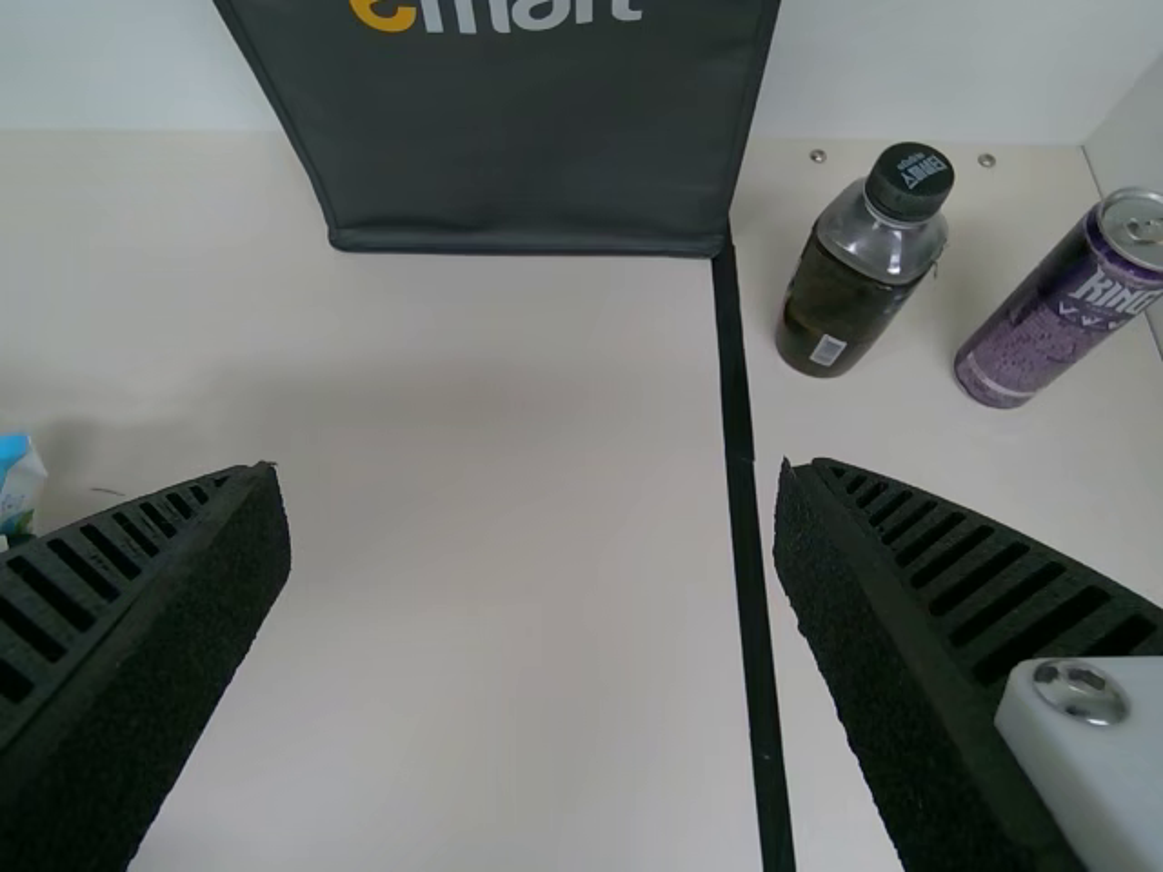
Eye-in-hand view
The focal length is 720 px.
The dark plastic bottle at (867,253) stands 168 mm high.
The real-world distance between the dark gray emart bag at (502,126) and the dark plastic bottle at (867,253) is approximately 232 mm.
